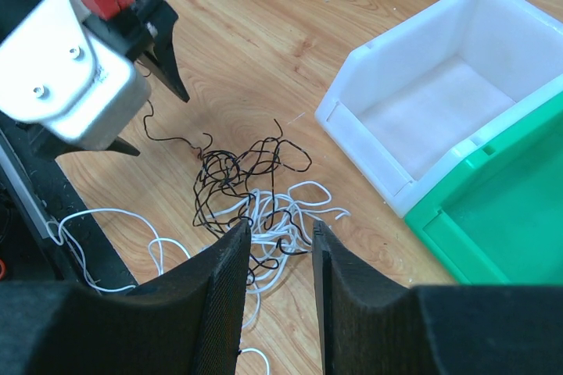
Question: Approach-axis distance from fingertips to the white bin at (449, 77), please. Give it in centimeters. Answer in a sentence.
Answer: Only counting the approach direction, the white bin at (449, 77) is forward of the fingertip plane by 22.0 cm.

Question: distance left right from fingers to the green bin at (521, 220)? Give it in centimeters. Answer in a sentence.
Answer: With respect to the gripper tips, the lateral displacement of the green bin at (521, 220) is 18.9 cm right.

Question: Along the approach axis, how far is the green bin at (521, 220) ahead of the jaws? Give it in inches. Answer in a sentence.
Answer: Depth-wise, along the approach, the green bin at (521, 220) lies in front of the fingers by 2.9 in.

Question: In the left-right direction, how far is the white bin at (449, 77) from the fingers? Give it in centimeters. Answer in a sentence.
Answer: Relative to the jaws, the side-to-side position of the white bin at (449, 77) is 16.0 cm right.

